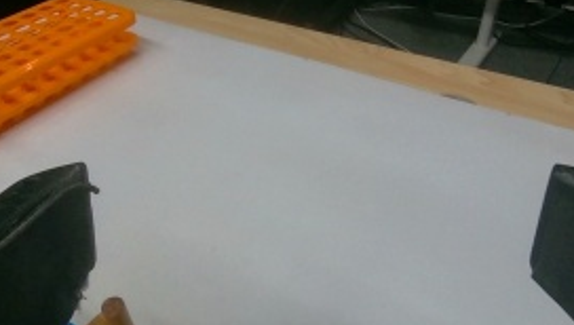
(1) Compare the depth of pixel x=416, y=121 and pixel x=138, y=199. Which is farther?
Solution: pixel x=416, y=121
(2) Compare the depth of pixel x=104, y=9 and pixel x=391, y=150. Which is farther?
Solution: pixel x=104, y=9
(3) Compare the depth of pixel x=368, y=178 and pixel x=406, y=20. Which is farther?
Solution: pixel x=406, y=20
